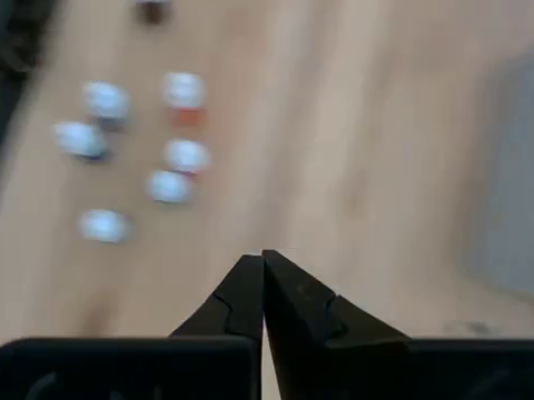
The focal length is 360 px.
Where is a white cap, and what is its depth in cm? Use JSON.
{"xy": [105, 223], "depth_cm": 21.3}
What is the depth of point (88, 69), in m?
0.238
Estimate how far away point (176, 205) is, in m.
0.235
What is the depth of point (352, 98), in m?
0.256
